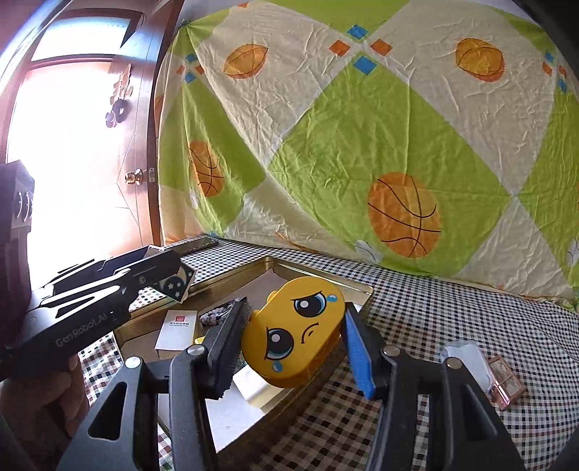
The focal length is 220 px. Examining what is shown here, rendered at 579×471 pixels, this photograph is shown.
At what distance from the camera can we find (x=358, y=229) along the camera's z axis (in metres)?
0.435

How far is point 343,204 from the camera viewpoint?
0.431 metres

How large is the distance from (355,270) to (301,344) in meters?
0.369

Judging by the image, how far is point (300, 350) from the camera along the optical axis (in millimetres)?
96

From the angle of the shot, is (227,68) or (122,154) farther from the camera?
(122,154)

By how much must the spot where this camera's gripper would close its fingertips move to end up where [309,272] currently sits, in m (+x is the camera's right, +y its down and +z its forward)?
(0.026, 0.000, 0.223)

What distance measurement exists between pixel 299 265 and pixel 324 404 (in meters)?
0.224

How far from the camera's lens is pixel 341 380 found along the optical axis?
198mm

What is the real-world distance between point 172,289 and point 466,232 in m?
0.464

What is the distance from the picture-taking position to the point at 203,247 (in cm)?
55.1

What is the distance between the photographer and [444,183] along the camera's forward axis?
32.5 cm

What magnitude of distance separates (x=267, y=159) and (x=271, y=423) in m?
0.492

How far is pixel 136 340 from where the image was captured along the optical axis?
0.208 meters

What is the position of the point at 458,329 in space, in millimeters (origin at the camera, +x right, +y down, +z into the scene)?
(254, 121, 254)

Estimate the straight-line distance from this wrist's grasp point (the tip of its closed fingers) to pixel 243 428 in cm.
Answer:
11.9

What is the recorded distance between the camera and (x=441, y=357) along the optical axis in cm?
20.0

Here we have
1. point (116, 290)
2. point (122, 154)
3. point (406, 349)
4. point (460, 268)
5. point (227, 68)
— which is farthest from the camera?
point (122, 154)

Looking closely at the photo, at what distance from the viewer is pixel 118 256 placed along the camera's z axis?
5.51 inches

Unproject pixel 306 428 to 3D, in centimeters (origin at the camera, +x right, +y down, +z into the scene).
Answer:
(1.2, 15.2, 14.5)

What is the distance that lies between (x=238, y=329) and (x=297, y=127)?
43.6 cm

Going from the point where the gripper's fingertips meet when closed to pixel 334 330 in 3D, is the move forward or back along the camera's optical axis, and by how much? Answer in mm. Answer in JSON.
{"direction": "back", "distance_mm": 27}

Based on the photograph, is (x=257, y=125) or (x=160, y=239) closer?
(x=257, y=125)

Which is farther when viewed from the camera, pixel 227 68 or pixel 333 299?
pixel 227 68

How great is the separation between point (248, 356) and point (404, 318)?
281 mm

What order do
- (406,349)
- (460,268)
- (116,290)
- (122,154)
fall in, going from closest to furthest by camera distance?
(116,290) → (406,349) → (460,268) → (122,154)

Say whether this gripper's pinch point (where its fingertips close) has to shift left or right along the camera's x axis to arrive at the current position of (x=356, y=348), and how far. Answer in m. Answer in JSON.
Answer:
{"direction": "right", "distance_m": 0.027}

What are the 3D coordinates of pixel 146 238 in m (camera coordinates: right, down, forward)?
(-0.589, -0.044, 0.757)
